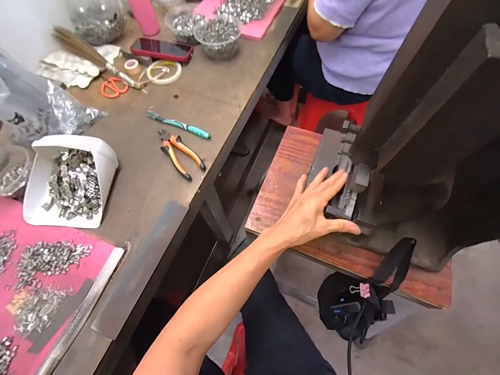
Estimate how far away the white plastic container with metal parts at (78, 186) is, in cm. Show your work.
Edge pixels: (28, 182), (112, 182)
Actual size parallel to the image plane: about 17.1 cm
Size in pixels = 112 - 28 = 84 px
Focal length: about 230 px
Depth = focal length * actual size / size in pixels = 230 * 17.1 / 84 = 46.8 cm
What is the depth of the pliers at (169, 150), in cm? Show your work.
Edge pixels: (158, 131), (205, 170)
Actual size parallel to the image plane: about 14.1 cm
Size in pixels = sqrt((205 - 158)^2 + (170 - 131)^2) = 61 px
Depth = focal length * actual size / size in pixels = 230 * 14.1 / 61 = 53.2 cm
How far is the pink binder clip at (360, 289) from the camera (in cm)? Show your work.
Edge pixels: (349, 290), (370, 290)
Actual size parallel to the image plane: about 4.3 cm
Size in pixels = 370 - 349 = 21 px
Depth = focal length * actual size / size in pixels = 230 * 4.3 / 21 = 47.1 cm
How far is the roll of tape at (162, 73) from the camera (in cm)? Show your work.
Edge pixels: (146, 72), (181, 72)
Actual size parallel to the image plane: about 10.1 cm
Size in pixels = 181 - 146 = 35 px
Depth = focal length * actual size / size in pixels = 230 * 10.1 / 35 = 66.4 cm
